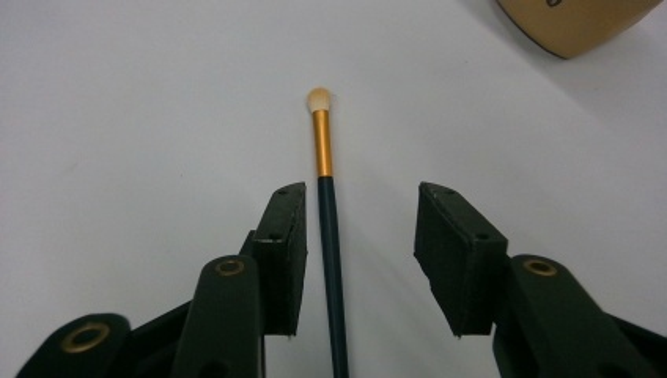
depth from camera for the brush near [327, 235]
(Unit: mm)
Answer:
It's roughly 151 mm from the lens.
In this picture, how far from the camera is the point at [406, 200] in mm?
Answer:
About 161 mm.
Tell me the distance from the camera to the point at [280, 251]. (Unit: mm)
Answer:
Roughly 72 mm.
I'd like the distance from the camera to the point at [134, 263]. (Unit: mm)
Answer:
Maybe 149 mm.
Can you tell how far the point at [283, 131] is from the camera in mm?
Answer:
It's roughly 172 mm from the lens.
If I'm looking through this camera, how far away is the point at [592, 219] in mm?
Answer:
Close to 159 mm.
Along the viewing direction, how far away is the point at [573, 219] in mm?
Answer:
The depth is 159 mm.
The brush near [327, 235] from the point at [406, 200], distance in mm?
Answer:
Roughly 41 mm.
